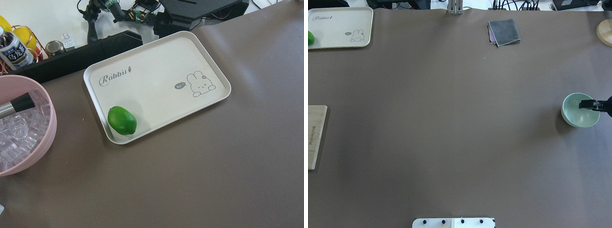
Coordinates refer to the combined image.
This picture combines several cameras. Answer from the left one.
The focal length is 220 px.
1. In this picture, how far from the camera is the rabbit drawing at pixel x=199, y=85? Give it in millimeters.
Roughly 530 millimeters.
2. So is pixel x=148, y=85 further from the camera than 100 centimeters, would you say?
No.
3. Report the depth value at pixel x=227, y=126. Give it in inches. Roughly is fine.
About 19 inches from the camera.
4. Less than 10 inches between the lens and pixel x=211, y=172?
No.
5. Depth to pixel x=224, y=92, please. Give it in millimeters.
Depth: 520 millimeters.
